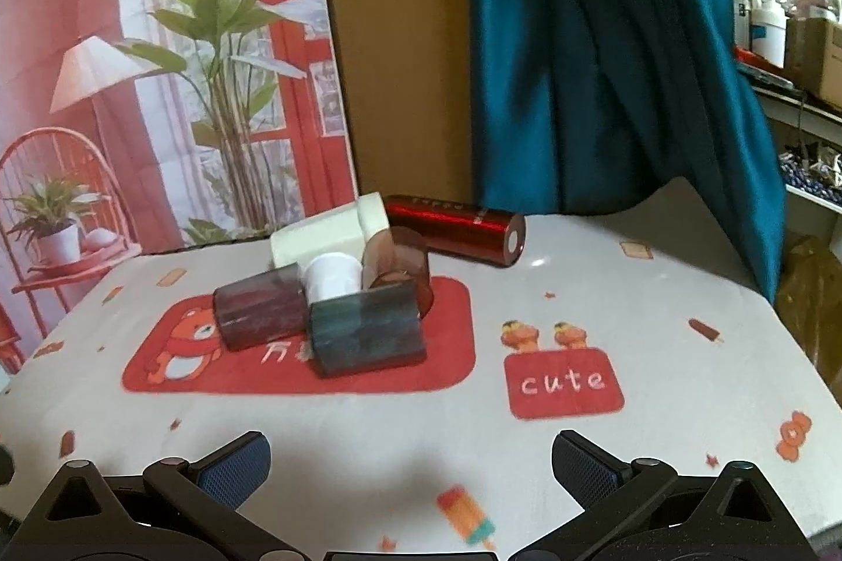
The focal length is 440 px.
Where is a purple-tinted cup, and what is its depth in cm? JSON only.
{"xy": [260, 309], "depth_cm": 39.3}
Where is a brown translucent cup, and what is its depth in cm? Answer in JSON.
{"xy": [402, 263], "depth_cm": 39.8}
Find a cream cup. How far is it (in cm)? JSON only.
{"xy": [327, 236], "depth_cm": 45.0}
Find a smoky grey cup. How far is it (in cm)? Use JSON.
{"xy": [367, 335], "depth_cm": 34.0}
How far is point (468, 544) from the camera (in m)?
0.239
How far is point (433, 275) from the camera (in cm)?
48.1
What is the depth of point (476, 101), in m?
0.492
